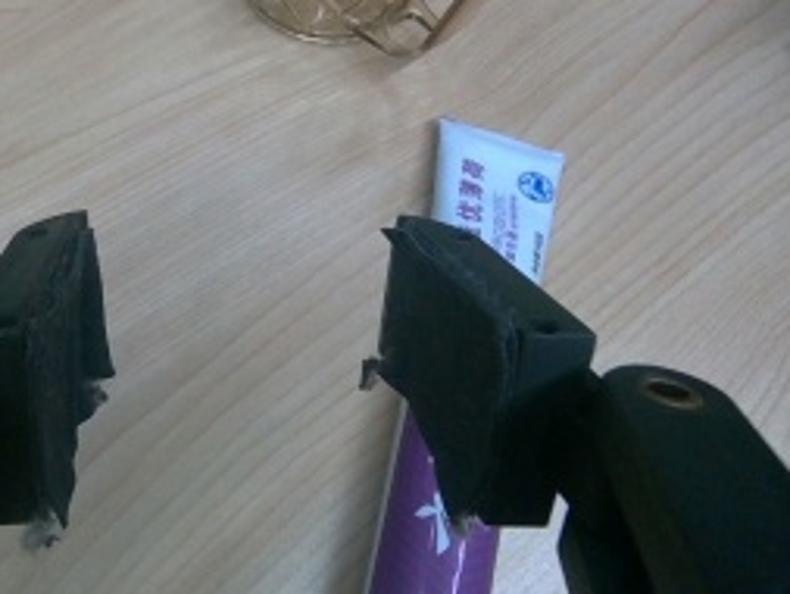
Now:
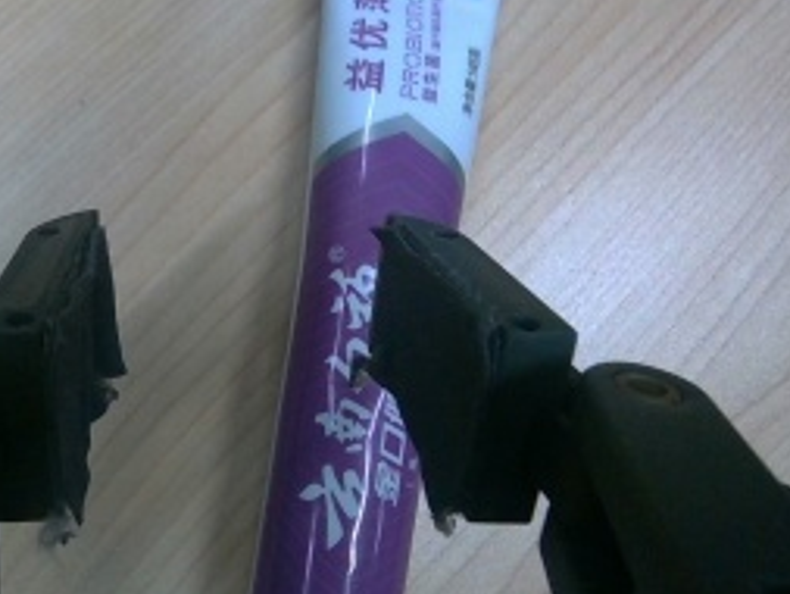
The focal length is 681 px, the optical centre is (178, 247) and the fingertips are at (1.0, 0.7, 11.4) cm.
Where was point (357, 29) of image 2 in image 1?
[461, 207]
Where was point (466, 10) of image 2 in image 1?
[533, 209]
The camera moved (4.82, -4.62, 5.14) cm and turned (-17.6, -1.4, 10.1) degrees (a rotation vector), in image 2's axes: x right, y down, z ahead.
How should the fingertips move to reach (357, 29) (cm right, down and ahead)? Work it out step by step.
In image 1: (461, 207)
Lens distortion: small
Without the rotation = (461, 207) rotated by (17.6, 1.4, -10.1) degrees = (473, -72)
Disparity in x = 473 - 357 = 116 px
Pixels from centre = 473 - 178 = 295 px
Depth = (focal length * move right - pixels from centre * move ahead) / disparity = (681 * 4.82 - 295 * 5.14) / 116 = (3282.42 - 1516.3) / 116 = 1766.12 / 116 = 15.2 cm
Right of the camera = (x - centre x) * depth / focal length = (357 - 178) * 15.2 / 681 = 4.0 cm
Down from the camera = (y - centre y) * depth / focal length = (29 - 247) * 15.2 / 681 = -4.9 cm
Offset = (right, down, depth) - fingertips = (4.0, -4.9, 15.2) - (1.0, 0.7, 11.4) = (3.0, -5.6, 3.8) cm
Would closing now pinch that exact spot? no
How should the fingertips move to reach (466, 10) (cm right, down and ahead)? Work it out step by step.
In image 1: (533, 209)
Lens distortion: small
Without the rotation = (533, 209) rotated by (17.6, 1.4, -10.1) degrees = (553, -85)
Disparity in y = -85 - 10 = -95 px
Pixels from centre = -85 - 247 = -332 px
Depth = (focal length * move down - pixels from centre * move ahead) / disparity = (681 * (-4.62) - (-332) * 5.14) / (-95) = (-3146.22 - (-1706.48)) / (-95) = -1439.74 / (-95) = 15.2 cm
Right of the camera = (x - centre x) * depth / focal length = (466 - 178) * 15.2 / 681 = 6.4 cm
Down from the camera = (y - centre y) * depth / focal length = (10 - 247) * 15.2 / 681 = -5.3 cm
Offset = (right, down, depth) - fingertips = (6.4, -5.3, 15.2) - (1.0, 0.7, 11.4) = (5.4, -6.0, 3.8) cm
Would closing now pinch that exact spot? no
